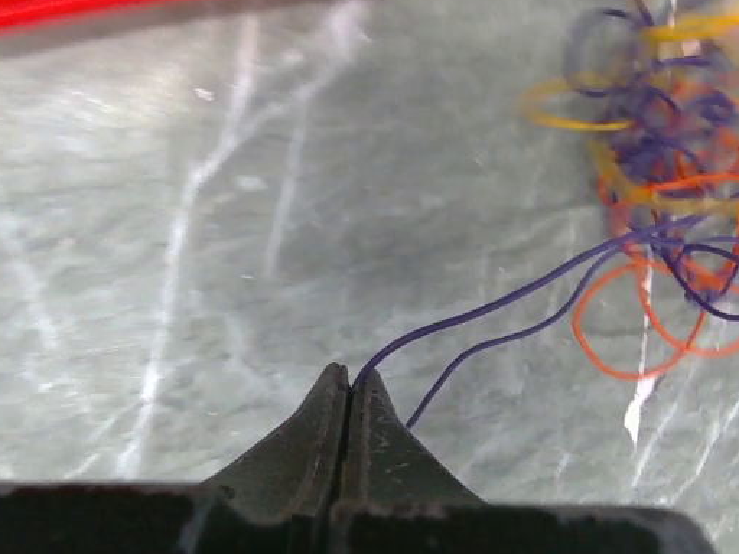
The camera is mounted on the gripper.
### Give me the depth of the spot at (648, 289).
Estimated at 23.5 cm.

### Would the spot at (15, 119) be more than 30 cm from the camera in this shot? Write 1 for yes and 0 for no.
0

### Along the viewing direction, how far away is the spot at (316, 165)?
20.2 cm, roughly.

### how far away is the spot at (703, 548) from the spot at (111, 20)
Estimated: 19.6 cm.

